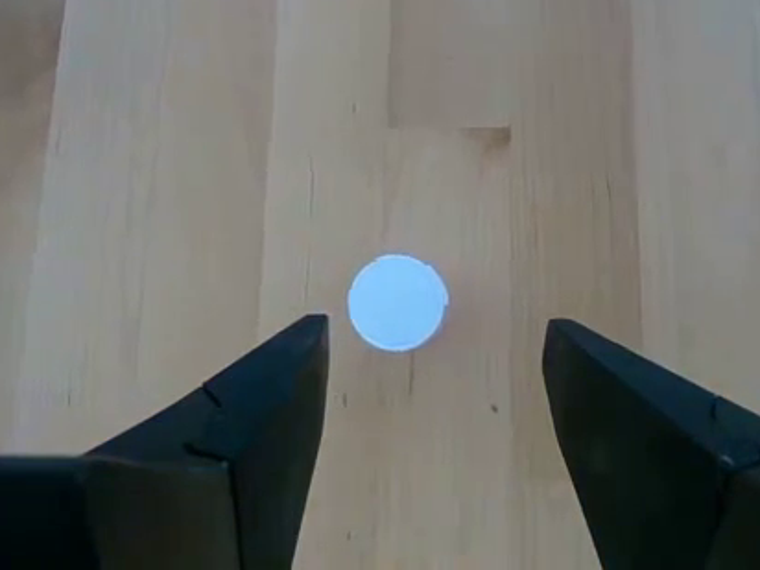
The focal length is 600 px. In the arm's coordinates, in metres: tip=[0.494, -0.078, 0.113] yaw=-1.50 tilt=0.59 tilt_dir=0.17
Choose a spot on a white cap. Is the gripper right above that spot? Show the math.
White cap: pixel (399, 296)
Spot straight below the gripper: (435, 366)
Offset right in the picture ≈ -0.010 m
Offset up in the picture ≈ 0.017 m
Picture right, in the arm's axes = (cos(yaw), sin(yaw)) = (cos(-1.50), sin(-1.50)) = (0.071, -0.997)
Picture up, in the arm's axes = (-sin(yaw), cos(yaw)) = (0.997, 0.071)
Move = offset right * picture right + offset up * picture up = -0.010 * (0.071, -0.997) + 0.017 * (0.997, 0.071) = (0.016, 0.011) m
Goal = tip + move = (0.494, -0.078) + (0.016, 0.011) = (0.510, -0.067) m
Distance to move = sqrt(0.016^2 + 0.011^2) = 0.019 m
Lined up (within 0.02 m)? 0.019 < 0.02, so yes
